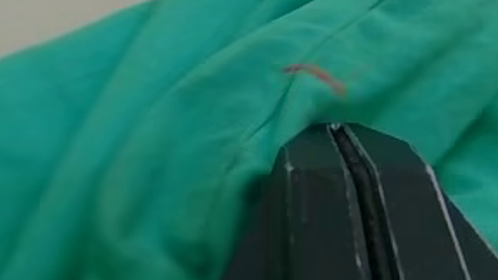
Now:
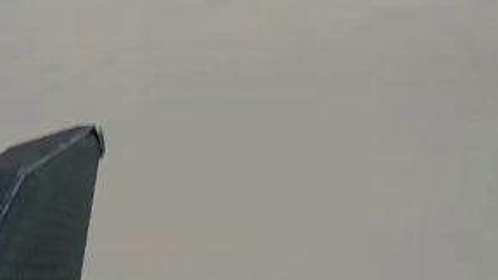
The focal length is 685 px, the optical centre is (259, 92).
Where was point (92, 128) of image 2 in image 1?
on the gripper
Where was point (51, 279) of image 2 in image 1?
on the gripper
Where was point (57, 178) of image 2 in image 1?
on the gripper
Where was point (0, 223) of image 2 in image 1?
on the gripper
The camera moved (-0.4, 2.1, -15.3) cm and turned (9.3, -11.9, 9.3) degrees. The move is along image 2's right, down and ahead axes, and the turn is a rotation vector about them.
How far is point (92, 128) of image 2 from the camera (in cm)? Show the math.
Same point in image 1: it moves with the camera, so can't triangulate
Depth by eye ≈ 9.7 cm
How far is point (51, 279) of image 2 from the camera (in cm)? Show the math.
Same point in image 1: it moves with the camera, so can't triangulate
Depth by eye ≈ 7.8 cm
